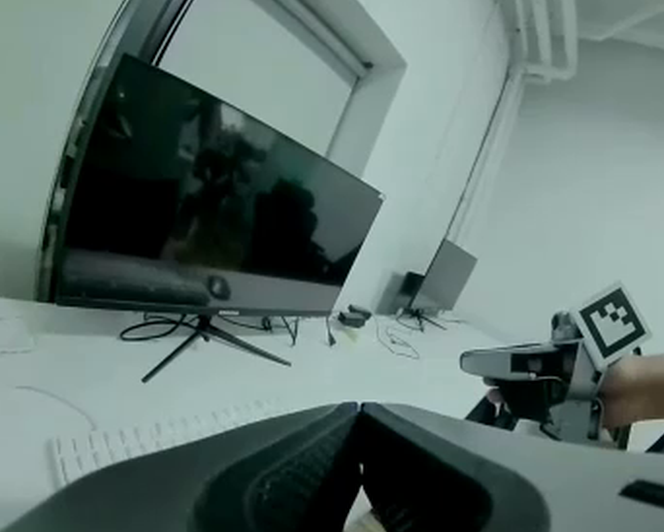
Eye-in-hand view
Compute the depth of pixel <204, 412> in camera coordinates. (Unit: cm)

42.4 centimeters

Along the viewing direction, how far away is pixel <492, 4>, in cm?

118.2 centimeters

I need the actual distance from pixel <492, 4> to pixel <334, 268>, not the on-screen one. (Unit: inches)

70.7 inches

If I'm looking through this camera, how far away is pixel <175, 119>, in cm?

34.9 centimeters

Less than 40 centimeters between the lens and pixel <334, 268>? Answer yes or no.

no

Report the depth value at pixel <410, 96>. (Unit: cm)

101.8 centimeters

